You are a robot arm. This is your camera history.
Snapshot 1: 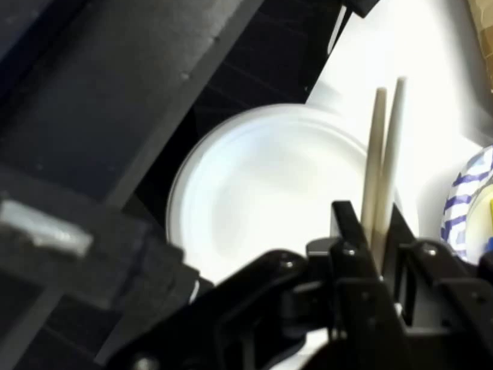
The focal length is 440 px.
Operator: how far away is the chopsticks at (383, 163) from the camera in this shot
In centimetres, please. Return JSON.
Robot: {"result_cm": 14.9}
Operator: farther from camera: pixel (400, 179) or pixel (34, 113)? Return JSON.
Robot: {"result": "pixel (400, 179)"}
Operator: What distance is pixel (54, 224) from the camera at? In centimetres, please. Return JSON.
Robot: {"result_cm": 8.0}
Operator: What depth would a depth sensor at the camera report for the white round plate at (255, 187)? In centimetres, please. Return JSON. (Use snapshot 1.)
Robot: {"result_cm": 28.0}
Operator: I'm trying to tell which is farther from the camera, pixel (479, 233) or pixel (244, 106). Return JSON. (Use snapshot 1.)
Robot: {"result": "pixel (244, 106)"}
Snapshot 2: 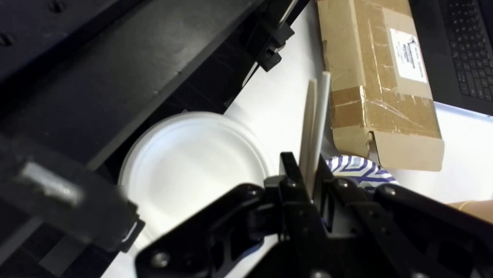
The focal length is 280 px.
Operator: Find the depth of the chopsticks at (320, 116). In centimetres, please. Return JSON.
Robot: {"result_cm": 14.7}
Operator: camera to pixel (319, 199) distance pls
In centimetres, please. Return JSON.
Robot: {"result_cm": 14.2}
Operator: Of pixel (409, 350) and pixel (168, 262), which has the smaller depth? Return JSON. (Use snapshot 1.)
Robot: {"result": "pixel (409, 350)"}
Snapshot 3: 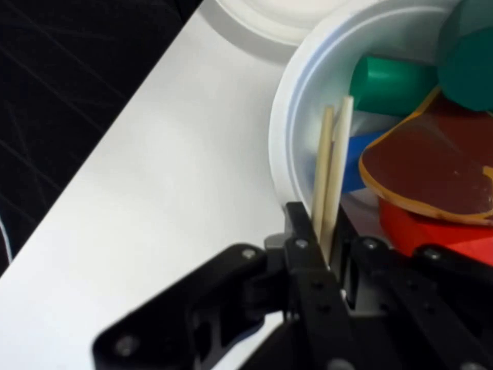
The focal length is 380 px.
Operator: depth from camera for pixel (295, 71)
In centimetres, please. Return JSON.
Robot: {"result_cm": 18.5}
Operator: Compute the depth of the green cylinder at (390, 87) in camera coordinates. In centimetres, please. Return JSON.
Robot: {"result_cm": 19.8}
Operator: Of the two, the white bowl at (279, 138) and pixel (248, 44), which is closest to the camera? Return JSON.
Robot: {"result": "white bowl at (279, 138)"}
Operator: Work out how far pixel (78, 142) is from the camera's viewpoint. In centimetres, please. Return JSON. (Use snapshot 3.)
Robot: {"result_cm": 96.2}
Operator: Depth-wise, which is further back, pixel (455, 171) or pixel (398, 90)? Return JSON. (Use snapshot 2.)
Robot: {"result": "pixel (455, 171)"}
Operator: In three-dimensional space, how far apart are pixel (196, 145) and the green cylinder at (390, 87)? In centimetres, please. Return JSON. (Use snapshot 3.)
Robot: {"result_cm": 11.7}
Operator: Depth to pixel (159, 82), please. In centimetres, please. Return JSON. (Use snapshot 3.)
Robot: {"result_cm": 23.5}
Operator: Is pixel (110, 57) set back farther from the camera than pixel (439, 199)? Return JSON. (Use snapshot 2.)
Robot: {"result": false}
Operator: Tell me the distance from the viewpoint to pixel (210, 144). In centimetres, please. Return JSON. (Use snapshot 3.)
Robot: {"result_cm": 23.7}
